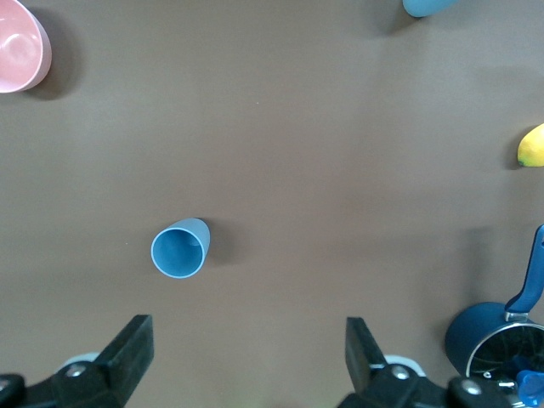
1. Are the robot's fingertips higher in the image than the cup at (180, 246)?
No.
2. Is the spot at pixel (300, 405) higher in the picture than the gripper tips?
No.
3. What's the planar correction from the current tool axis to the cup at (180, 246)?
143 mm left and 55 mm down.
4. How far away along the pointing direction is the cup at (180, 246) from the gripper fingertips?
About 386 mm.
